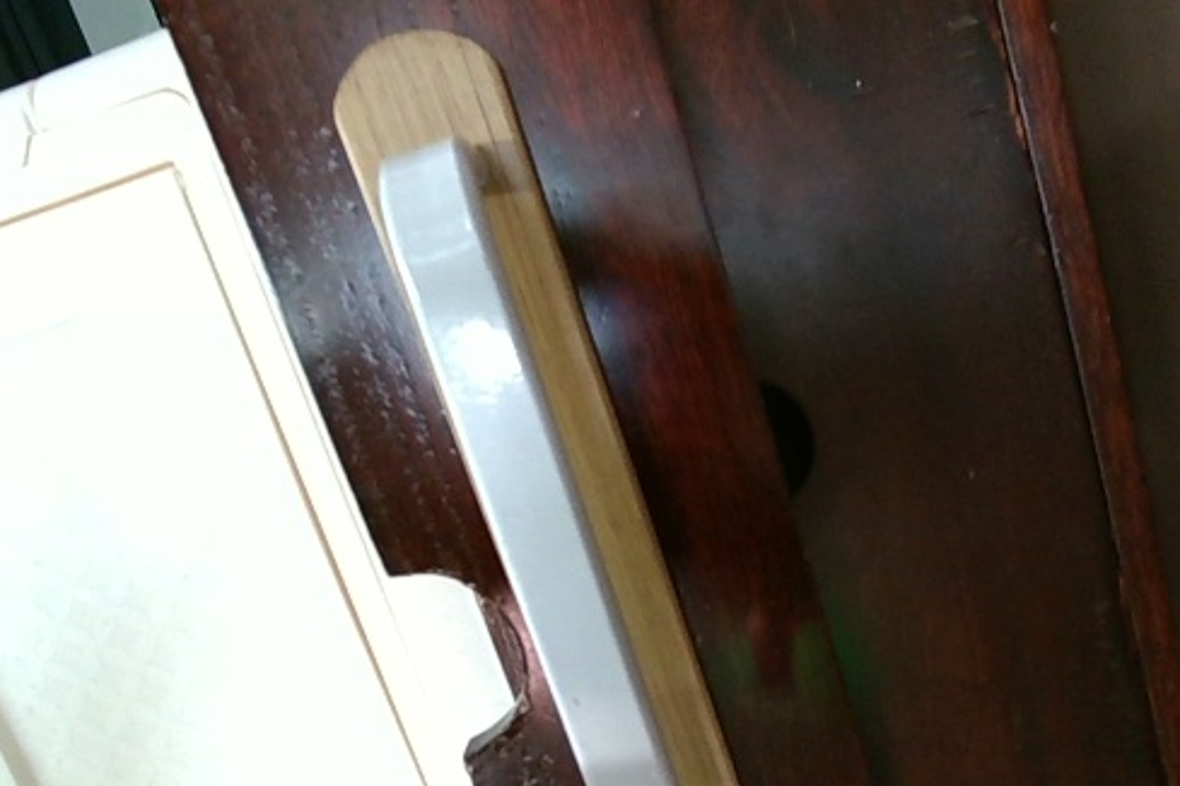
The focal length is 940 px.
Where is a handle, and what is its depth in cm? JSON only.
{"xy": [430, 201], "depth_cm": 13.7}
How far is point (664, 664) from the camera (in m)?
0.169
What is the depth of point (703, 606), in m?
0.181
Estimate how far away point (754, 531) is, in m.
0.178
